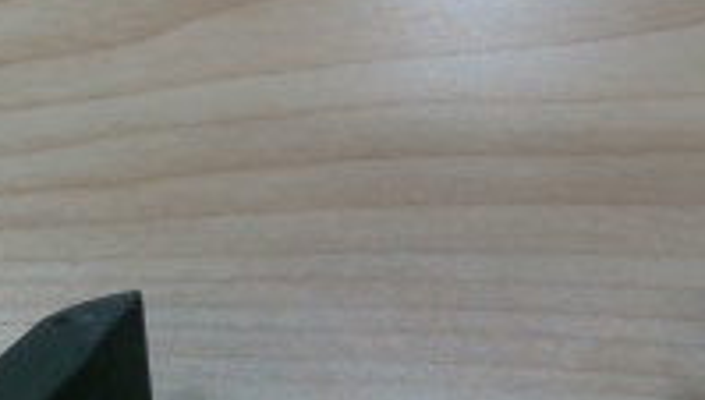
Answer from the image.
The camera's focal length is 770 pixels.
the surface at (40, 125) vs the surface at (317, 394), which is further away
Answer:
the surface at (40, 125)
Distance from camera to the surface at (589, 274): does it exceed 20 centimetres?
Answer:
no
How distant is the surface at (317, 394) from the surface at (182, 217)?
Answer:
roughly 3.7 centimetres
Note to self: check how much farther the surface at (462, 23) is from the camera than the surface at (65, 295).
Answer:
roughly 3.0 centimetres
